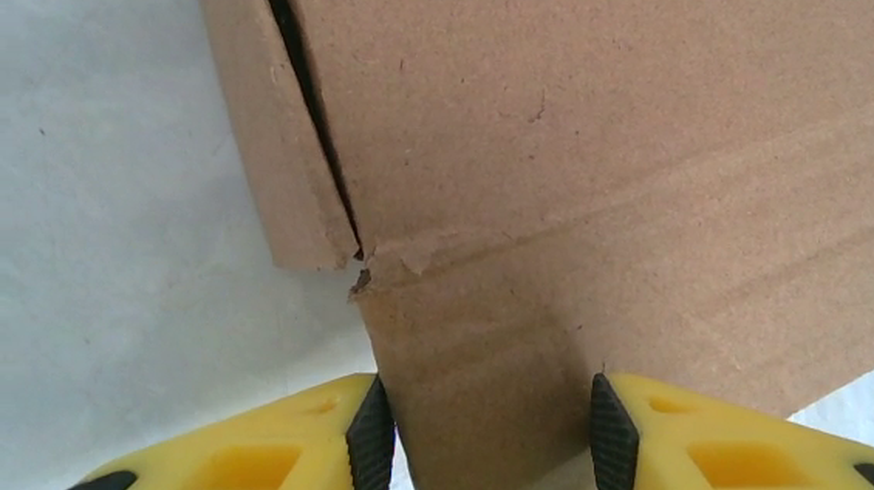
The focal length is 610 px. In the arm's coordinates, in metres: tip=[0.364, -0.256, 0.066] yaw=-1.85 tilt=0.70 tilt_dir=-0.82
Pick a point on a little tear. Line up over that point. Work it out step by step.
Little tear: at (372, 265)
Going straight down, the gripper lands at: (491, 406)
Gap right in the image: about -0.021 m
Gap up in the image: about 0.022 m
Image right, in the arm's axes = (cos(yaw), sin(yaw)) = (cos(-1.85), sin(-1.85)) = (-0.276, -0.961)
Image up, in the arm's axes = (-sin(yaw), cos(yaw)) = (0.961, -0.276)
Move = gap right * image right + gap up * image up = -0.021 * (-0.276, -0.961) + 0.022 * (0.961, -0.276) = (0.027, 0.014) m
Goal = tip + move = (0.364, -0.256) + (0.027, 0.014) = (0.391, -0.242) m
Distance to move = sqrt(0.027^2 + 0.014^2) = 0.030 m
Lined up before the move (within 0.02 m)? 0.030 >= 0.02, so no
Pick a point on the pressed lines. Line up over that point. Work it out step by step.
Pressed lines: at (743, 221)
Going straight down, the gripper lands at: (491, 406)
Gap right in the image: about 0.045 m
Gap up in the image: about 0.028 m
Image right, in the arm's axes = (cos(yaw), sin(yaw)) = (cos(-1.85), sin(-1.85)) = (-0.276, -0.961)
Image up, in the arm's axes = (-sin(yaw), cos(yaw)) = (0.961, -0.276)
Move = gap right * image right + gap up * image up = 0.045 * (-0.276, -0.961) + 0.028 * (0.961, -0.276) = (0.014, -0.051) m
Goal = tip + move = (0.364, -0.256) + (0.014, -0.051) = (0.378, -0.307) m
Distance to move = sqrt(0.014^2 + (-0.051)^2) = 0.053 m
Lined up before the move (within 0.02 m)? 0.053 >= 0.02, so no
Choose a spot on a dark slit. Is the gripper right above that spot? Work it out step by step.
Dark slit: at (279, 5)
Going straight down, the gripper lands at: (491, 406)
Gap right in the image: about -0.033 m
Gap up in the image: about 0.055 m
Image right, in the arm's axes = (cos(yaw), sin(yaw)) = (cos(-1.85), sin(-1.85)) = (-0.276, -0.961)
Image up, in the arm's axes = (-sin(yaw), cos(yaw)) = (0.961, -0.276)
Move = gap right * image right + gap up * image up = -0.033 * (-0.276, -0.961) + 0.055 * (0.961, -0.276) = (0.062, 0.017) m
Goal = tip + move = (0.364, -0.256) + (0.062, 0.017) = (0.426, -0.239) m
Distance to move = sqrt(0.062^2 + 0.017^2) = 0.064 m
Lined up (within 0.02 m)? 0.064 >= 0.02, so no
